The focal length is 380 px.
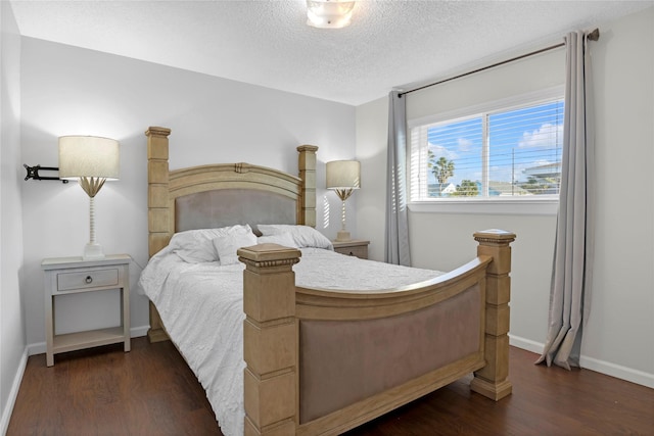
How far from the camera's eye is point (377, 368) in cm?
178

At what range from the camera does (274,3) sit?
7.79 feet

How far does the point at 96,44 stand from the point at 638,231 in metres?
4.16

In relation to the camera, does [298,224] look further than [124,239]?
Yes

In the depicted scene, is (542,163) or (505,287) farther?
(542,163)

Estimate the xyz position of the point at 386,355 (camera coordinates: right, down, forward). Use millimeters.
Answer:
(283, 653, 1816)

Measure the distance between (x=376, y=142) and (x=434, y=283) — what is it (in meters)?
2.80

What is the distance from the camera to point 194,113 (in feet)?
11.8

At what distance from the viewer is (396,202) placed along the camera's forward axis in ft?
13.4

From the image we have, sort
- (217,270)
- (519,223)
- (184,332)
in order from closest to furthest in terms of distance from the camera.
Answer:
(184,332), (217,270), (519,223)

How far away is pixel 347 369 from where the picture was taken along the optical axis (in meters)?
1.67

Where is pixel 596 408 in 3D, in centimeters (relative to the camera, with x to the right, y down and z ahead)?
(154, 109, 219)

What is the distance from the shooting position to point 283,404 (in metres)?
1.44

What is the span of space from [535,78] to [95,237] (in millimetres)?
3777

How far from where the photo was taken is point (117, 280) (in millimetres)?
2902

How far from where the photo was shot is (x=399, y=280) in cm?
232

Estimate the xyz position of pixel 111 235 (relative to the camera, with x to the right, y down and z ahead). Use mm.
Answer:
(-1804, 146, 3219)

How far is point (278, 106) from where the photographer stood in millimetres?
4117

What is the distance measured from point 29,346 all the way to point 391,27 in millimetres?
3552

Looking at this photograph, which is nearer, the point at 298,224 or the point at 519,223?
the point at 519,223

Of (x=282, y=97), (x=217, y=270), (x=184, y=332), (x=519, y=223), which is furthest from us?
(x=282, y=97)

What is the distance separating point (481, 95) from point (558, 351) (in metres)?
2.18

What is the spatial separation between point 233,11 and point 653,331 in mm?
3406
